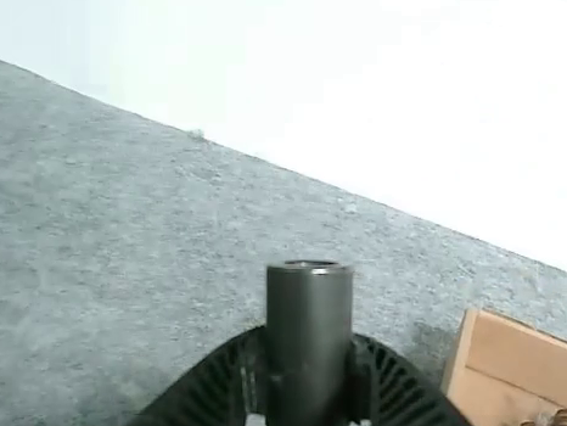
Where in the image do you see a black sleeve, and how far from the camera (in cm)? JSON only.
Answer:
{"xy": [307, 341], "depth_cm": 11.5}

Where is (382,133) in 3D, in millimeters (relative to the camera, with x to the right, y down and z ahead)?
(81, -65, 444)

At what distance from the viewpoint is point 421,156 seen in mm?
441

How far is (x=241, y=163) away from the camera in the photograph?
0.476m

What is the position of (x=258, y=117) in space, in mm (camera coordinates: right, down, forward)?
(-21, -82, 478)

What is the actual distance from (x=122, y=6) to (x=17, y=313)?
29.4 centimetres

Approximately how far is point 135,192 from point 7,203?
7.8 cm

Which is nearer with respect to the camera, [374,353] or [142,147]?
[374,353]

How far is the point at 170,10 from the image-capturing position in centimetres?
46.6

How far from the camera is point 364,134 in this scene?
17.74 inches

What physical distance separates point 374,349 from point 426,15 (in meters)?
0.338

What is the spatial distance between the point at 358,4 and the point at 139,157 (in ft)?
0.672

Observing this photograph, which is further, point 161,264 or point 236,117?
point 236,117

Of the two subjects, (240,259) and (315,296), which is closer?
(315,296)

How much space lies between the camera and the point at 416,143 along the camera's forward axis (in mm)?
438

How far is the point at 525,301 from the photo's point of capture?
15.07 inches

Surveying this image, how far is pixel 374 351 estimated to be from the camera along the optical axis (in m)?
0.119

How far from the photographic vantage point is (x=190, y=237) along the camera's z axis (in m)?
0.369
